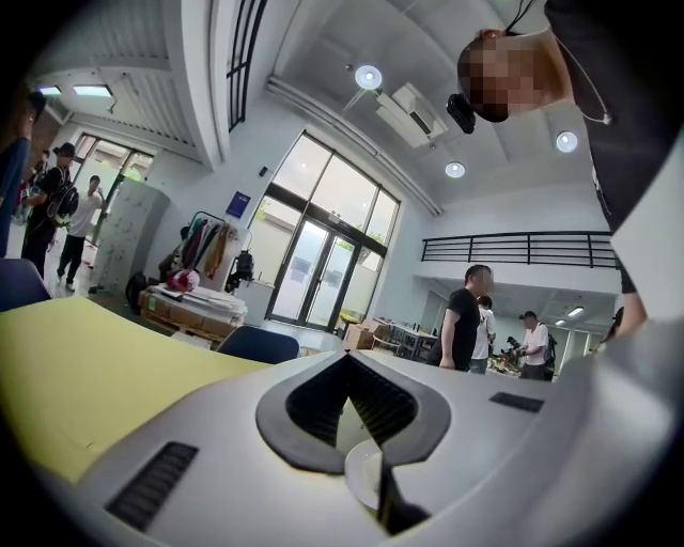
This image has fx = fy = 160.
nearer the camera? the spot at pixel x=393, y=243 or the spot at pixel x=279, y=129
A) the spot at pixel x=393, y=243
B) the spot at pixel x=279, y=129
B
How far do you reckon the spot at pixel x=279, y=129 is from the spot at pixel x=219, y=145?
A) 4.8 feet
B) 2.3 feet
A
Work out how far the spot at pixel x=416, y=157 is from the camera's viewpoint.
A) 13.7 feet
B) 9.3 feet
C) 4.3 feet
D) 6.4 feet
A
